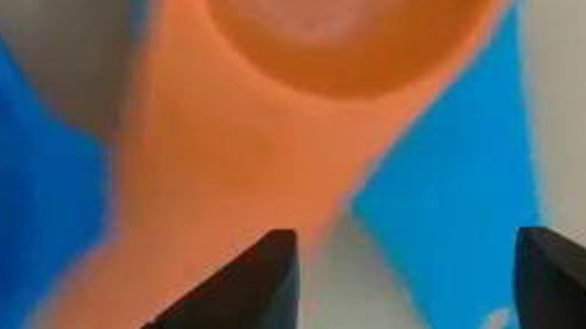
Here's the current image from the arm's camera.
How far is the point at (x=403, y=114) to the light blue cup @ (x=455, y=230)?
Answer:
Roughly 0.060 m in a straight line.
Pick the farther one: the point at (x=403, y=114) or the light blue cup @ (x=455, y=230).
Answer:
That would be the light blue cup @ (x=455, y=230).
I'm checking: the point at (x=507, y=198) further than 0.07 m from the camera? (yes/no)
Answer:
yes
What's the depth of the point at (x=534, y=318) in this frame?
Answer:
About 0.096 m from the camera.
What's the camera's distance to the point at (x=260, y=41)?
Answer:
The camera is 0.132 m from the point at (x=260, y=41).
